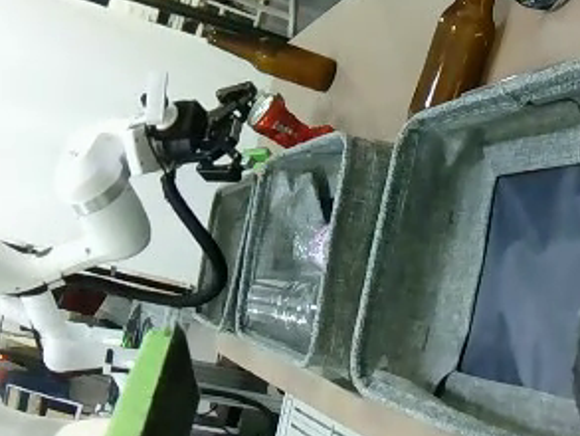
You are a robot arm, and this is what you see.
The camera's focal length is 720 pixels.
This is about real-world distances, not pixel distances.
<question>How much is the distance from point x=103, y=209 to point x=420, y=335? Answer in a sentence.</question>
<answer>The straight-line distance between point x=103, y=209 and point x=420, y=335 is 22.4 in.</answer>
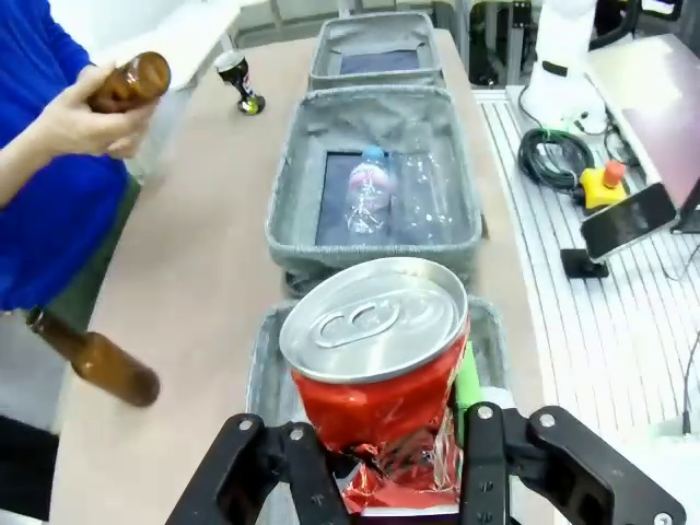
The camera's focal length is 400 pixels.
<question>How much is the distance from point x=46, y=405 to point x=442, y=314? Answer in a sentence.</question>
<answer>The straight-line distance between point x=46, y=405 and point x=442, y=314 is 78.1 in.</answer>
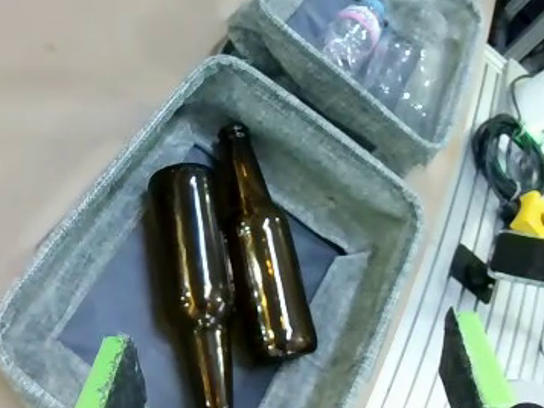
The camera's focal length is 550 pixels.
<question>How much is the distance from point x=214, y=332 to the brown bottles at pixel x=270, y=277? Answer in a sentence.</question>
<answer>The straight-line distance between point x=214, y=332 and the brown bottles at pixel x=270, y=277 is 2.3 in.</answer>
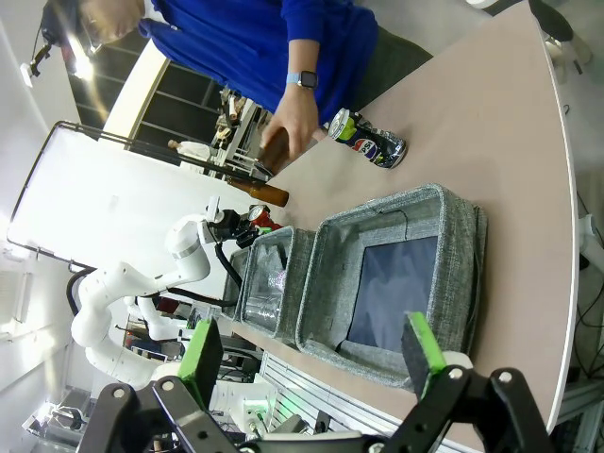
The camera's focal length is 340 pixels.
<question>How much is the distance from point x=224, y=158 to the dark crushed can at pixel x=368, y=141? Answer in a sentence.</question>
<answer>The straight-line distance between point x=224, y=158 and the dark crushed can at pixel x=368, y=141 is 175.8 in.</answer>
